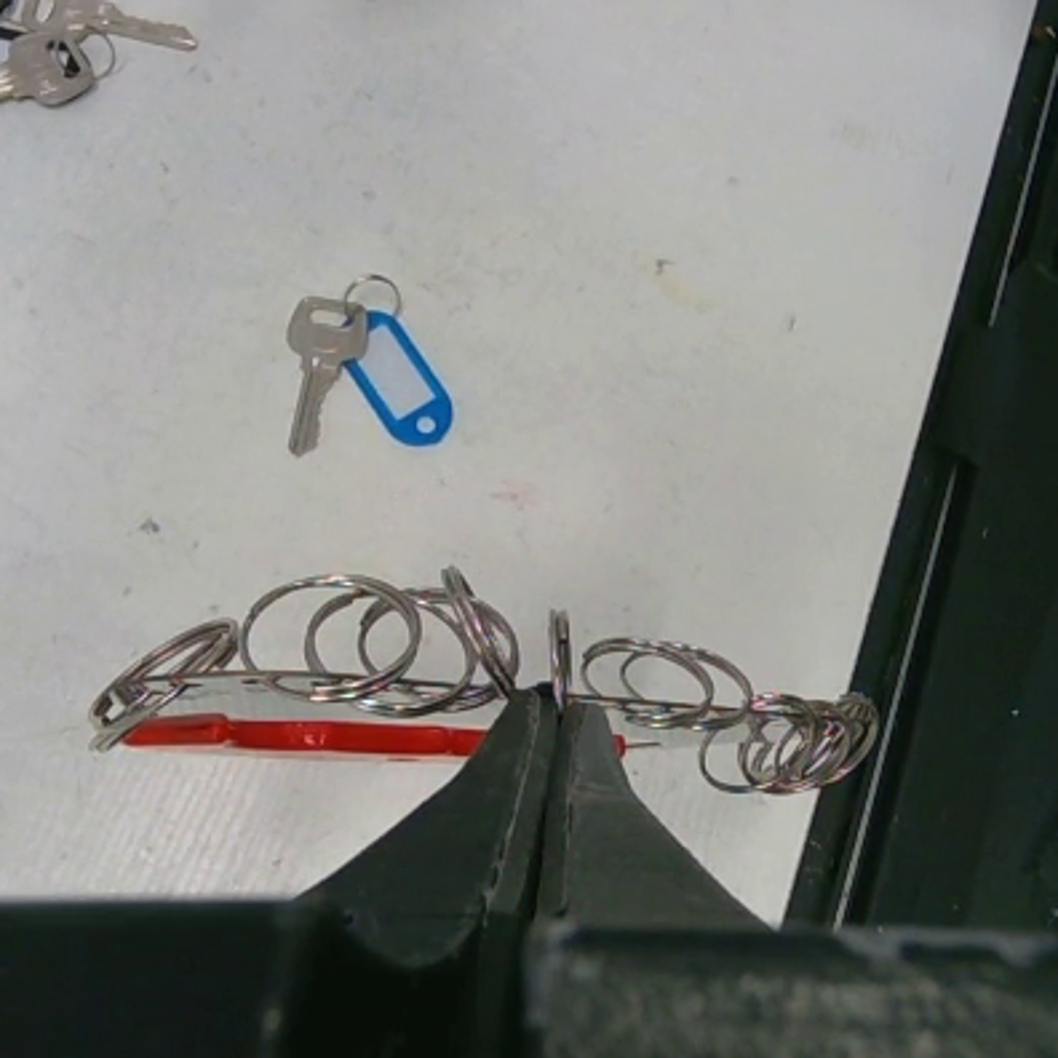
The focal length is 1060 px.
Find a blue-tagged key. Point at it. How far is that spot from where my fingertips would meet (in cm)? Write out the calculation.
Where the fingertips would meet: at (560, 723), depth ≈ 14.9 cm
Blue-tagged key: at (396, 378), depth ≈ 33.4 cm
Ahead = object depth − fingertip depth = 33.4 − 14.9 = 18.5 cm
Right of the fingertips ≈ -5.8 cm
Down from the fingertips ≈ -8.8 cm
Distance = √(ahead² + right² + down²) = √(18.5² + (-5.8)² + (-8.8)²) = 21.3 cm
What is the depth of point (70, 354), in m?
0.315
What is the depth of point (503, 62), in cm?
36.9
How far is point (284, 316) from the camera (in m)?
0.332
